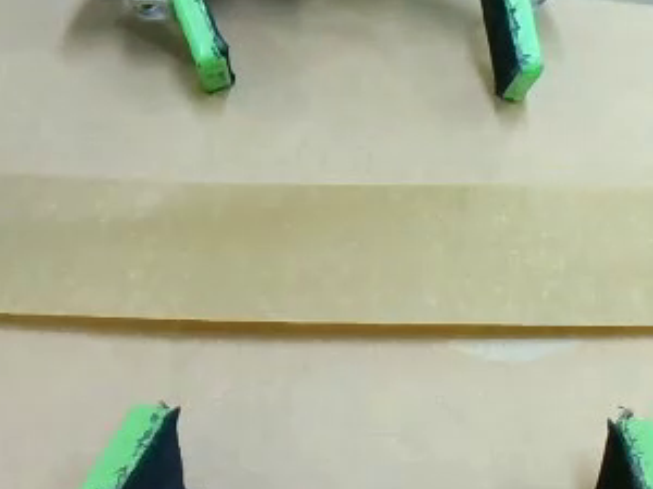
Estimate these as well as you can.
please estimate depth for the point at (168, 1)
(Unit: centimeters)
20.9 centimeters.
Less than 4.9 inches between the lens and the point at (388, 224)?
no
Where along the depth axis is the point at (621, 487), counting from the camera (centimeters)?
About 12.3 centimeters.
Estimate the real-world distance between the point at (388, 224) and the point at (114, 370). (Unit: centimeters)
About 7.4 centimeters.
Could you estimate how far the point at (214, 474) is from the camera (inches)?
5.9 inches.
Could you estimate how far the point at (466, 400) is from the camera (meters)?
I'd say 0.165 meters.
